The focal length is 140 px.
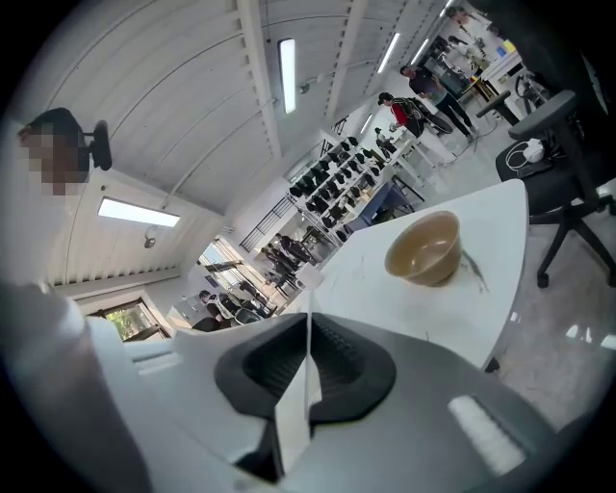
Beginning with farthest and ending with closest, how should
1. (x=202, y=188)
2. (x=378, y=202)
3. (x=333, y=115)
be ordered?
1. (x=333, y=115)
2. (x=202, y=188)
3. (x=378, y=202)

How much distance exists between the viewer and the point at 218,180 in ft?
7.591

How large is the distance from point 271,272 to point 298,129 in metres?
3.579

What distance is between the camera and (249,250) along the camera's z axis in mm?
4589

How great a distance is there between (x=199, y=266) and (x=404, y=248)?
5025mm

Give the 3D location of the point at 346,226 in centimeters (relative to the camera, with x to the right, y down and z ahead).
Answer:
(56.0, -24.3, 225.8)

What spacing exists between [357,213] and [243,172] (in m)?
2.495

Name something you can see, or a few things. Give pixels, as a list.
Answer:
- large round white ceramic plate (294, 414)

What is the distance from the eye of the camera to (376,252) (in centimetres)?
36.9

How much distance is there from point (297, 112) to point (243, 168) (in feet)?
5.518

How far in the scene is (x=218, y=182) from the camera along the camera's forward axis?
2352 mm

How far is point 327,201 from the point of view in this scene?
9.091ft

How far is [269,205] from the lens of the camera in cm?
460.9

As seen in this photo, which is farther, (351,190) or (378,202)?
(351,190)

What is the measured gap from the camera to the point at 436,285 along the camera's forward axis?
0.147m

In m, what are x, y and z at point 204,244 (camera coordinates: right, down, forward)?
(-2.498, 0.048, 2.950)

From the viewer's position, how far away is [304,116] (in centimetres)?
275.5
